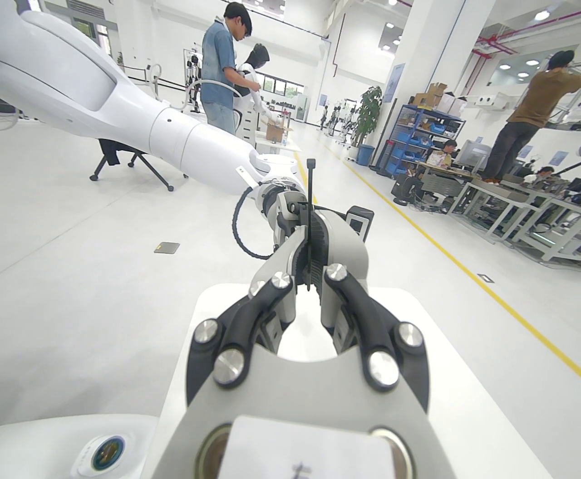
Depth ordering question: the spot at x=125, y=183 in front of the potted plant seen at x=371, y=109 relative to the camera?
Yes

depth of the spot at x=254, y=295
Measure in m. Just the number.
0.080

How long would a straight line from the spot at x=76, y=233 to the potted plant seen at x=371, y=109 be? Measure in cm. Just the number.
553.9

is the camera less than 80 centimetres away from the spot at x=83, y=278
No

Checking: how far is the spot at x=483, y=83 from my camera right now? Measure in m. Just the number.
5.401

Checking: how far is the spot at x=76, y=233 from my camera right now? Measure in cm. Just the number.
136.1

